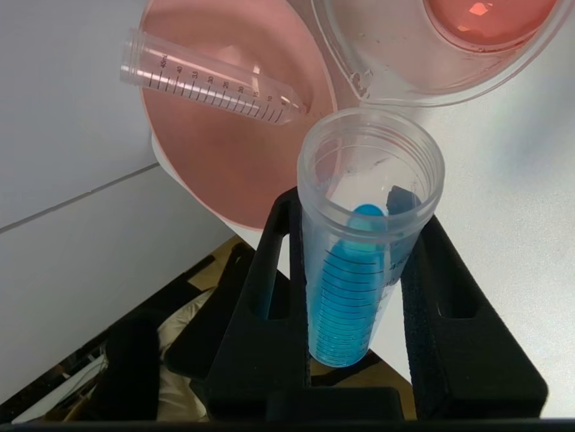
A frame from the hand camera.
Based on the photo, the length of the emptied graduated tube at x=210, y=77 is estimated at 0.113 meters.
A gripper closing on the emptied graduated tube at x=210, y=77 needs an opening of about 0.027 meters.
